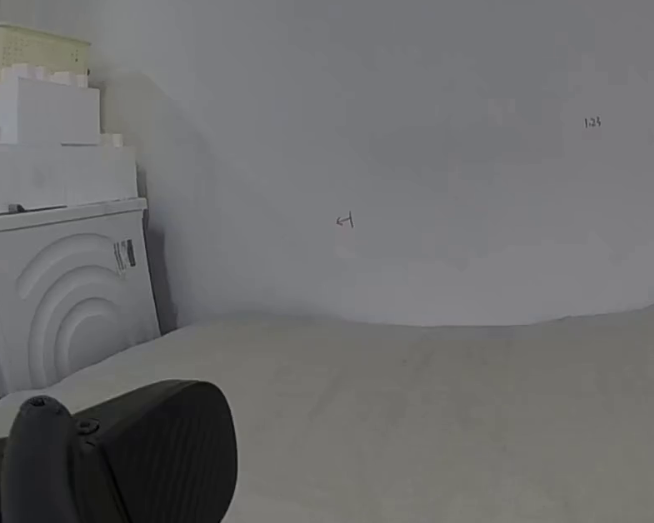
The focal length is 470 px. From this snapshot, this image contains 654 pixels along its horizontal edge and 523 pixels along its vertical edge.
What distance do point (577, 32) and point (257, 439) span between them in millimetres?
1090

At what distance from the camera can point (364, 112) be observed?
1166mm

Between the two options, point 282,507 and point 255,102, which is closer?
point 282,507

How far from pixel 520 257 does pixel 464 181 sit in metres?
0.234

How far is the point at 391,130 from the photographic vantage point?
114.8 cm

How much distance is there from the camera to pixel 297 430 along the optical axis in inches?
28.23

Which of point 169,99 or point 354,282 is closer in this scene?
point 354,282

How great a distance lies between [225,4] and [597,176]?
1162 mm

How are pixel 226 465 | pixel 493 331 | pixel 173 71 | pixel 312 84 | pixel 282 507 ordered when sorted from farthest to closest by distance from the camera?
pixel 173 71, pixel 312 84, pixel 493 331, pixel 282 507, pixel 226 465

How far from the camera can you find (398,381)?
0.848 metres

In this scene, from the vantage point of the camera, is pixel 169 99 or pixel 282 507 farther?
pixel 169 99

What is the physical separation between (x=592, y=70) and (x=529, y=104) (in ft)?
0.594

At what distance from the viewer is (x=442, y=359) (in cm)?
92.2

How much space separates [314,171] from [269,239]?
236 millimetres

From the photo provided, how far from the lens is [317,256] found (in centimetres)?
129.8

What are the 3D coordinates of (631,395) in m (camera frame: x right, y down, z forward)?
(0.434, 0.229, 0.600)

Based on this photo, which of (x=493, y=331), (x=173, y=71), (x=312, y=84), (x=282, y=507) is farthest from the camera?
(x=173, y=71)

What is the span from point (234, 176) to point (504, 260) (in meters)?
0.781

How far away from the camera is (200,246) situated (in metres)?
1.455

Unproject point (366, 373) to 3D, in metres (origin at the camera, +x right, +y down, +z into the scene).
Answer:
(0.068, 0.214, 0.905)

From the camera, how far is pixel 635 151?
0.922 meters

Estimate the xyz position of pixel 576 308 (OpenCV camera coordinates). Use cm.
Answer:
(60.0, 13.8, 105.5)

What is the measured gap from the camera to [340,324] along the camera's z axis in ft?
4.045
